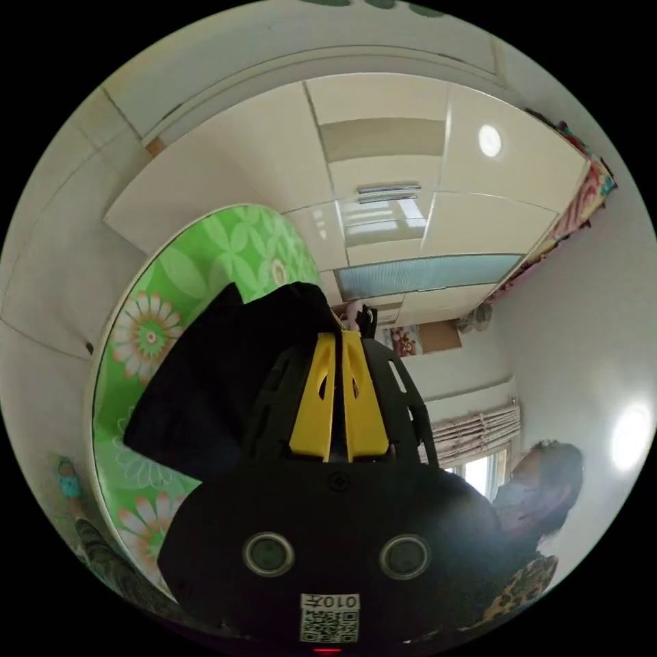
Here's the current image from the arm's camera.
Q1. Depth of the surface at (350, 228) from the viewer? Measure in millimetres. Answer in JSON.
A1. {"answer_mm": 702}

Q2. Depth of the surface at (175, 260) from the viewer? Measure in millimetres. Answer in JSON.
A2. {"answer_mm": 118}

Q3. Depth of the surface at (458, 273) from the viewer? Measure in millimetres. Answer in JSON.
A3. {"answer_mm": 1087}

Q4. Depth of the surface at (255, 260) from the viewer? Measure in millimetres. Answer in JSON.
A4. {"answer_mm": 250}

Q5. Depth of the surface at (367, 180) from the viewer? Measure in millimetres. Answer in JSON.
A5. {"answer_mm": 485}

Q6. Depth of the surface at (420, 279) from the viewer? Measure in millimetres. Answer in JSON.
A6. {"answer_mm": 1154}

